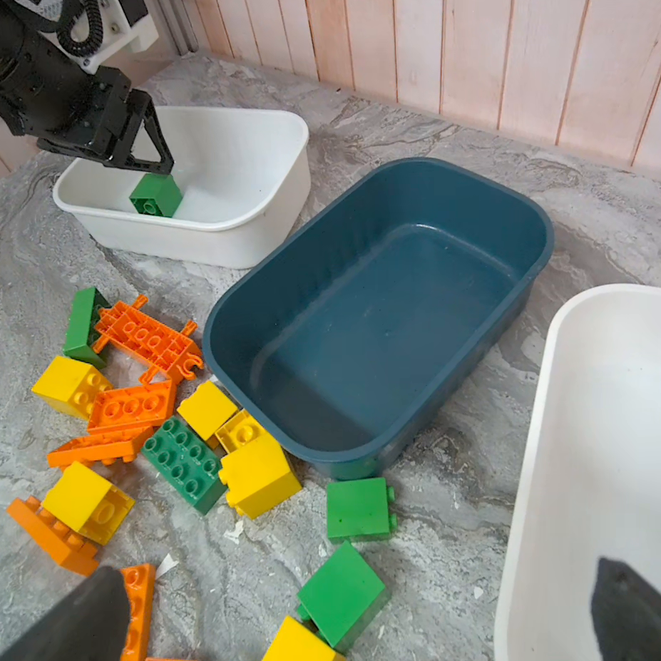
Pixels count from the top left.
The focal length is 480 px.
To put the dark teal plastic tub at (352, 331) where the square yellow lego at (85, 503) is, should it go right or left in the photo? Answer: left
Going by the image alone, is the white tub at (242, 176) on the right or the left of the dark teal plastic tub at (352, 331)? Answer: left
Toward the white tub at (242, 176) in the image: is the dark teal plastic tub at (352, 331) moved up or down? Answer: up
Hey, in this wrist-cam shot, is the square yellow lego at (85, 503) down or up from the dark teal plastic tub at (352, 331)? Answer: down
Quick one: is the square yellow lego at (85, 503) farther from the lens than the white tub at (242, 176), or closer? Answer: closer
